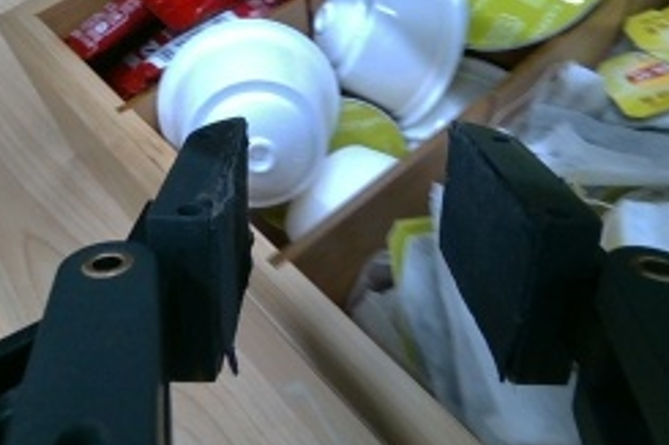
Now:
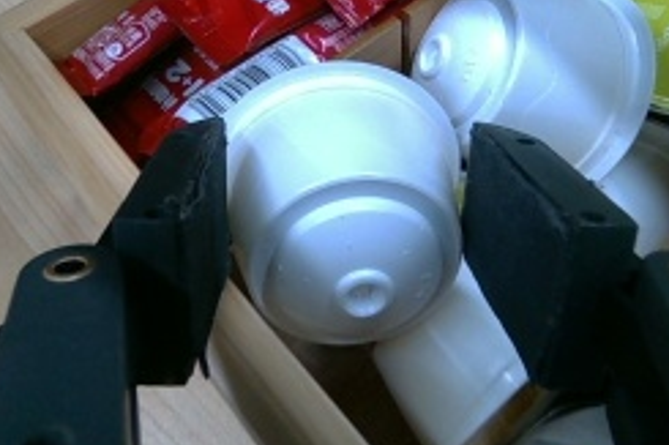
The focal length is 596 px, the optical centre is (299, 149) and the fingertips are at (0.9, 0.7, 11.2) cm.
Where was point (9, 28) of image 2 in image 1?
[24, 14]
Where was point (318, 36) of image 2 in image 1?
[246, 10]
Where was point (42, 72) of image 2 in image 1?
[50, 40]
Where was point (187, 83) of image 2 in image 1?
[155, 48]
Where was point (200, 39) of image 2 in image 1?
[164, 15]
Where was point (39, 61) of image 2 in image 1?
[49, 36]
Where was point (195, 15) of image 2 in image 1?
out of view
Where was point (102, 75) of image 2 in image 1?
[93, 44]
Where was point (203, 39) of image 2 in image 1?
[166, 14]
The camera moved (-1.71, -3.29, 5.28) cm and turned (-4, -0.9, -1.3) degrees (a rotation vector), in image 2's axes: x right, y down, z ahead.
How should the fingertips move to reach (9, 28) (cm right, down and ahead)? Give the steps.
In image 1: (24, 14)
Lens distortion: small
With the camera's turn undone = (24, 14) rotated by (4, 0.9, 1.3) degrees = (34, -36)
Parallax in y = -36 - 28 = -64 px
Pixels from centre = -36 - 149 = -185 px
Depth = (focal length * move down - pixels from centre * move ahead) / parallax = (596 * (-3.29) - (-185) * 5.28) / (-64) = (-1960.84 - (-976.8)) / (-64) = -984.04 / (-64) = 15.4 cm
Right of the camera = (x - centre x) * depth / focal length = (9 - 299) * 15.4 / 596 = -7.5 cm
Down from the camera = (y - centre y) * depth / focal length = (28 - 149) * 15.4 / 596 = -3.1 cm
Offset = (right, down, depth) - fingertips = (-7.5, -3.1, 15.4) - (0.9, 0.7, 11.2) = (-8.4, -3.8, 4.2) cm
Between the fingers? no
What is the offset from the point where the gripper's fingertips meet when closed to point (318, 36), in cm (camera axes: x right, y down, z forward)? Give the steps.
In image 1: (246, 10)
Lens distortion: small
With the camera's turn undone = (246, 10) rotated by (4, 0.9, 1.3) degrees = (258, -36)
Parallax in y = -36 - 36 = -72 px
Pixels from centre = -36 - 149 = -185 px
Depth = (focal length * move down - pixels from centre * move ahead) / parallax = (596 * (-3.29) - (-185) * 5.28) / (-72) = (-1960.84 - (-976.8)) / (-72) = -984.04 / (-72) = 13.7 cm
Right of the camera = (x - centre x) * depth / focal length = (318 - 299) * 13.7 / 596 = 0.4 cm
Down from the camera = (y - centre y) * depth / focal length = (36 - 149) * 13.7 / 596 = -2.6 cm
Offset = (right, down, depth) - fingertips = (0.4, -2.6, 13.7) - (0.9, 0.7, 11.2) = (-0.5, -3.3, 2.5) cm
Between the fingers? no
